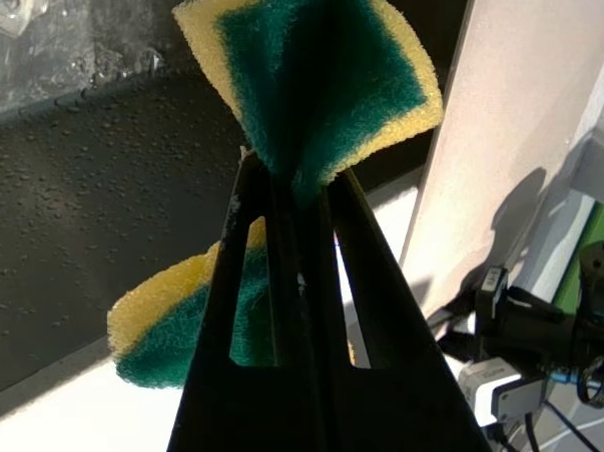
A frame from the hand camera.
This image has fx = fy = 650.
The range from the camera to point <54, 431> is 29 cm.
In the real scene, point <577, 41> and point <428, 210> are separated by 19 cm, point to point.
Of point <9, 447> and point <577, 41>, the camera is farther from point <577, 41>.
